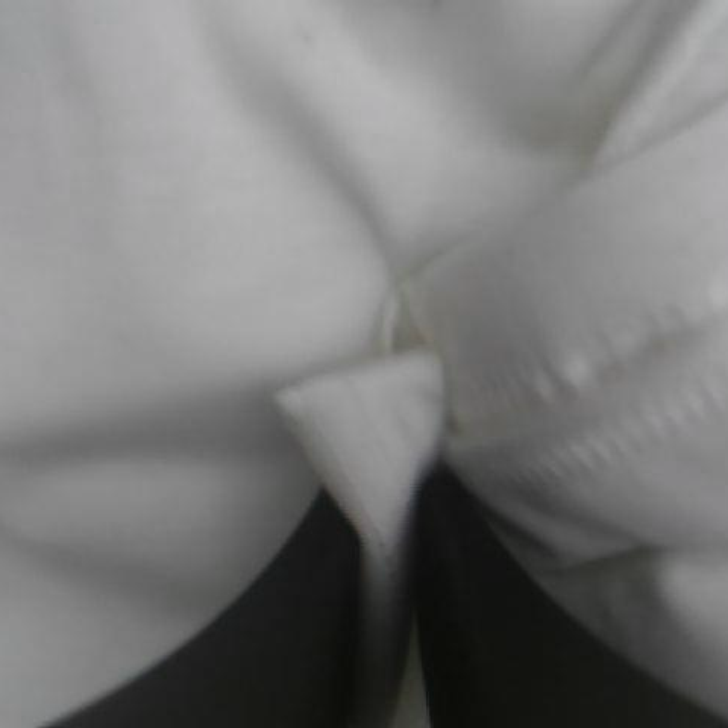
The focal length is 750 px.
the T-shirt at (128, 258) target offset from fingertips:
Left 0.04 meters, then up 0.04 meters, then forward 0.01 meters.
